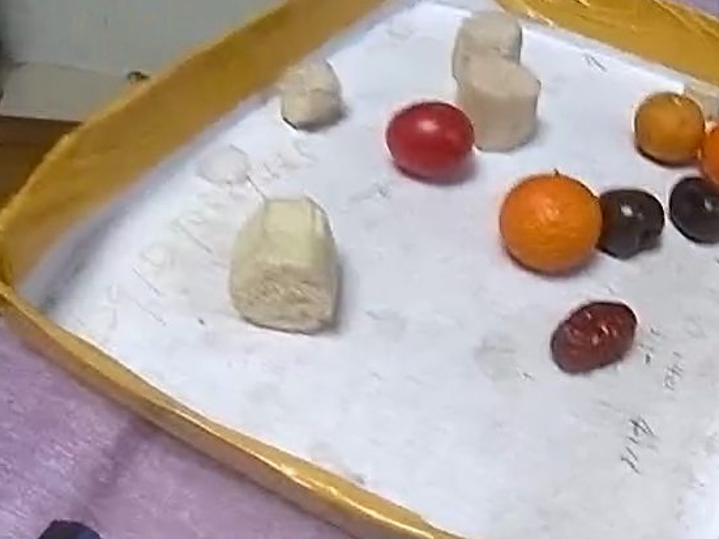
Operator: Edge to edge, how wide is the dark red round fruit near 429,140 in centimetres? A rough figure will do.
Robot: 3
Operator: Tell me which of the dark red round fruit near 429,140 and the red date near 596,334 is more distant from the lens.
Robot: dark red round fruit
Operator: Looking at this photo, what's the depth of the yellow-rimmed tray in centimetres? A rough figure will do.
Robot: 21
